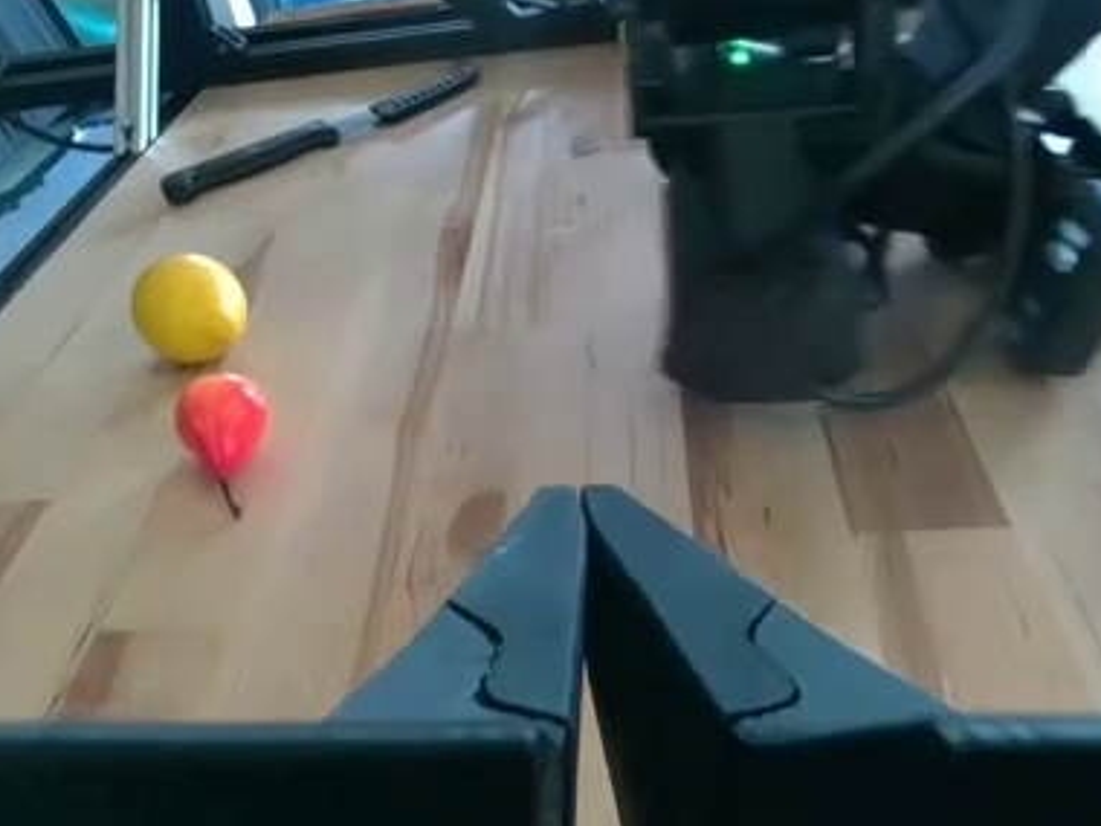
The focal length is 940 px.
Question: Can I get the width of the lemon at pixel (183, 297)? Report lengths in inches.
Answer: Best guess: 1.8 in.

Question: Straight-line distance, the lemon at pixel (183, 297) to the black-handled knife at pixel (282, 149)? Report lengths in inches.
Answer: Best guess: 7.9 in.

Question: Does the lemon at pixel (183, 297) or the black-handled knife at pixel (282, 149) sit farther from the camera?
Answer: The black-handled knife.

